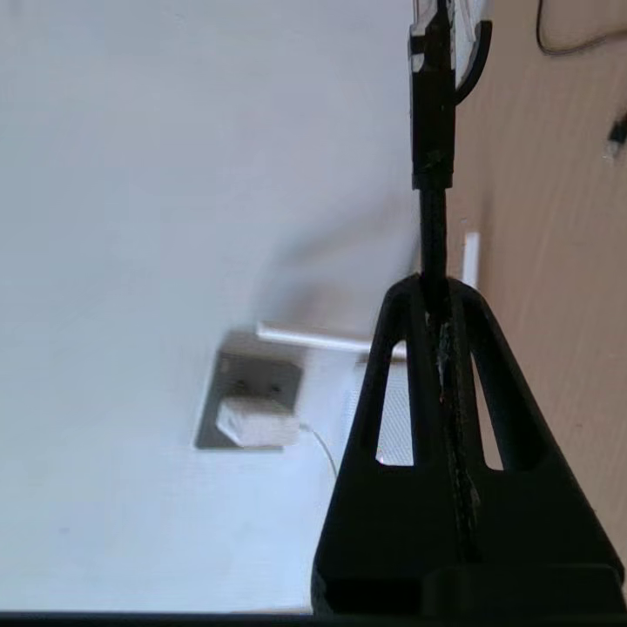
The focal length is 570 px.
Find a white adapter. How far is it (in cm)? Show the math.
Location: (253, 423)
Edge pixels: (215, 422), (299, 422)
Size in pixels = 299 − 215 = 84 px
Real size ≈ 7.2 cm
Depth = focal length × real size / size in pixels = 570 × 7.2 / 84 = 48.9 cm
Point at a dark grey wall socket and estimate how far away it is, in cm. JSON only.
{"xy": [241, 376], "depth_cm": 50.2}
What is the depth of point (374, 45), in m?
0.512
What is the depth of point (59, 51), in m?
0.363
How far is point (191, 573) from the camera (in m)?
0.518
